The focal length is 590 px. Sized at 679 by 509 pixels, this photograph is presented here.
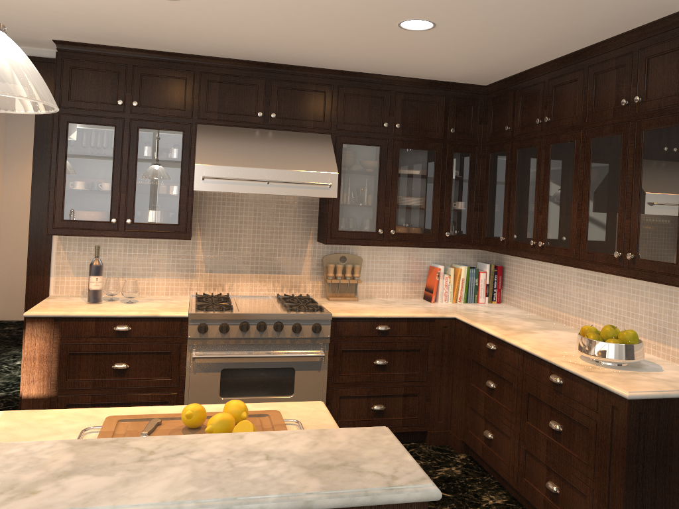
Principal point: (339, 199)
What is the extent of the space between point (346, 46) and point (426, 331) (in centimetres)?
199

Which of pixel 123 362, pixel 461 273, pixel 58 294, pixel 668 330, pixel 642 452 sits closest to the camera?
pixel 642 452

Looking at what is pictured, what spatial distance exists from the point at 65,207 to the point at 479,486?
309cm

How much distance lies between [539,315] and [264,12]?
280 centimetres

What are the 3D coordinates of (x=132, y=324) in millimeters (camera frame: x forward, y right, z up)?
(3590, -1271, -768)

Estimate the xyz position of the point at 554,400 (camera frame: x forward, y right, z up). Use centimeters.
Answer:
(296, 109, -102)

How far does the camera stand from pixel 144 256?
4.18 metres

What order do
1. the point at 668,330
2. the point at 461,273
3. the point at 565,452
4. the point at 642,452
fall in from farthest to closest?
the point at 461,273
the point at 668,330
the point at 565,452
the point at 642,452

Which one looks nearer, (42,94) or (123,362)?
(42,94)

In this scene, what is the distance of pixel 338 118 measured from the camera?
420cm

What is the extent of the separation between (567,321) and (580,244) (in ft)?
2.60

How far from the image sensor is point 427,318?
13.3 ft

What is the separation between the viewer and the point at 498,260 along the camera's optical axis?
4.76 m

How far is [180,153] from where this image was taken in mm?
3953

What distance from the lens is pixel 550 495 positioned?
2968mm

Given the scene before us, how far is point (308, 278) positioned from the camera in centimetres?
446

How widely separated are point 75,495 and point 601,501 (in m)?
2.37

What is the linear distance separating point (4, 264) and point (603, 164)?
6.89 meters

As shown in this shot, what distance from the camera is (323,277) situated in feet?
14.7

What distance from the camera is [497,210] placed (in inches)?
167

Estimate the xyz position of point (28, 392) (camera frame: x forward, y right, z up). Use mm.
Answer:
(3448, -1829, -1140)

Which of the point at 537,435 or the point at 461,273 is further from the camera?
the point at 461,273
